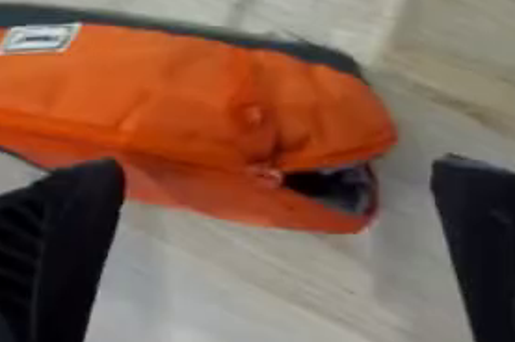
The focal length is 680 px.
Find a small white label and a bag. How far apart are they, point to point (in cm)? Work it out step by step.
Small white label: pixel (38, 38), depth ~ 32.1 cm
Bag: pixel (237, 118), depth ~ 27.5 cm
Offset across the image ~ 10.3 cm
Depth offset = 32.1 - 27.5 = 4.6 cm
Straight-line distance = sqrt(offset across the image**2 + depth offset**2) = sqrt(10.3**2 + 4.6**2) = 11.3 cm
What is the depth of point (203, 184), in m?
0.280
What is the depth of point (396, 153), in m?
0.356
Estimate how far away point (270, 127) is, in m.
0.274
